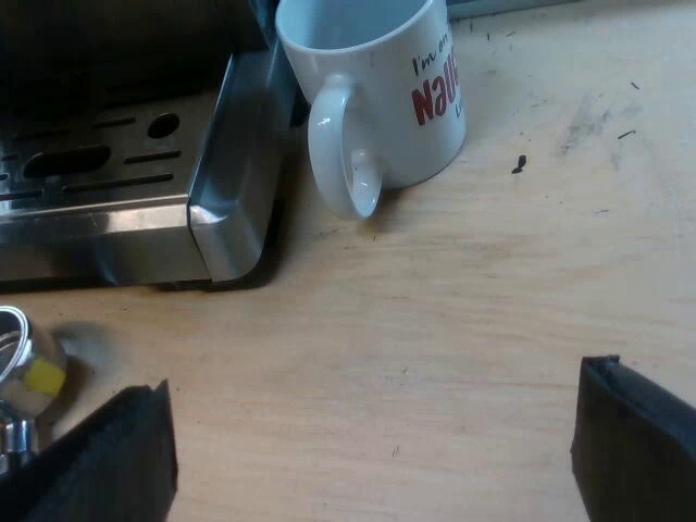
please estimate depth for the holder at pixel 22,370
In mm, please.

Its depth is about 317 mm.

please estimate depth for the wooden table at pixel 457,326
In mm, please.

Its depth is about 309 mm.

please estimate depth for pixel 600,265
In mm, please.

Its depth is about 307 mm.

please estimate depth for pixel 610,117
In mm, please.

Its depth is about 355 mm.

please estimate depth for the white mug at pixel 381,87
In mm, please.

Its depth is about 307 mm.

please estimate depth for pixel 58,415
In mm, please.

Its depth is about 342 mm.

